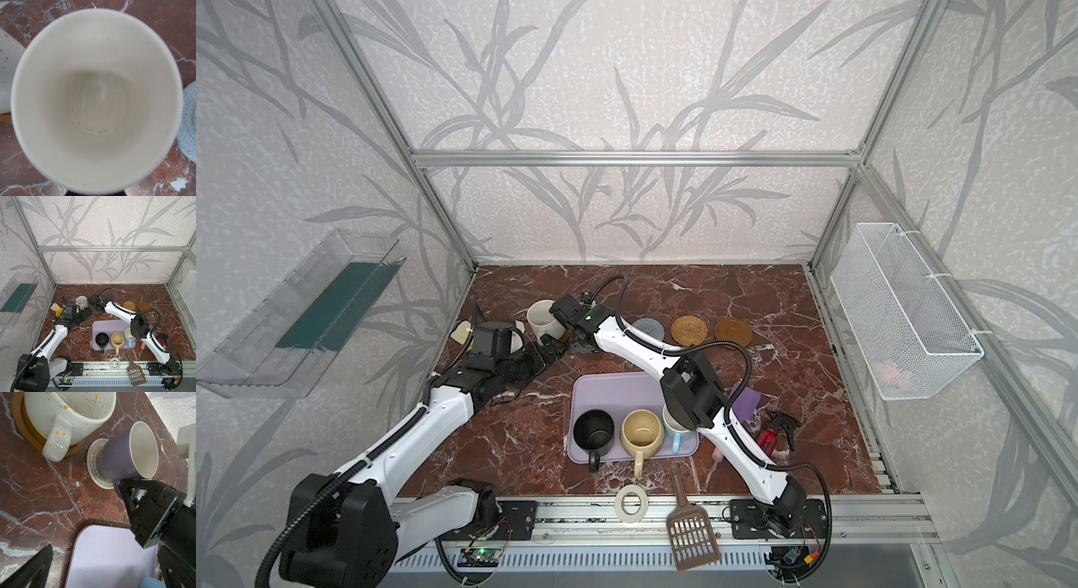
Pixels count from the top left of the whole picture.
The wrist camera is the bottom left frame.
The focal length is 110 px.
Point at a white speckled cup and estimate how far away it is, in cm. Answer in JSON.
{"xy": [67, 417], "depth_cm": 10.5}
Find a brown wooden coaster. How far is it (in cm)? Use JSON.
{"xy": [20, 426], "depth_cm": 14.8}
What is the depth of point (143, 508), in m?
0.123
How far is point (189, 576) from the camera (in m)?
0.061
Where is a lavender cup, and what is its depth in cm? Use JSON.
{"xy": [127, 456], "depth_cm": 16.1}
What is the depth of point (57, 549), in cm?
18.6
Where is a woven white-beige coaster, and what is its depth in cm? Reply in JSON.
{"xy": [95, 463], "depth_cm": 22.9}
